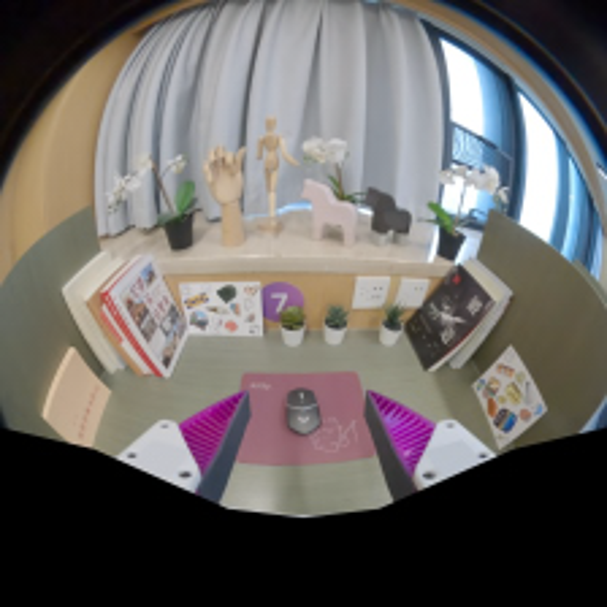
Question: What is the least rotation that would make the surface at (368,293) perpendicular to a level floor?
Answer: Around 4 degrees

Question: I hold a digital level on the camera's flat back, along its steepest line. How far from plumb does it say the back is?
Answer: Around 36 degrees

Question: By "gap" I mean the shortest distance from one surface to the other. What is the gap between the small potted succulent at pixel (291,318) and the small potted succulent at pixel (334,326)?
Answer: Around 5.0 cm

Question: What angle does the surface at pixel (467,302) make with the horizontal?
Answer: Around 64 degrees

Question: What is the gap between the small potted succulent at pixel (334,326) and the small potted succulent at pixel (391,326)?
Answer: Around 9.2 cm

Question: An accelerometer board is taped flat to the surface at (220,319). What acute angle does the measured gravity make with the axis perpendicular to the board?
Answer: Around 81 degrees

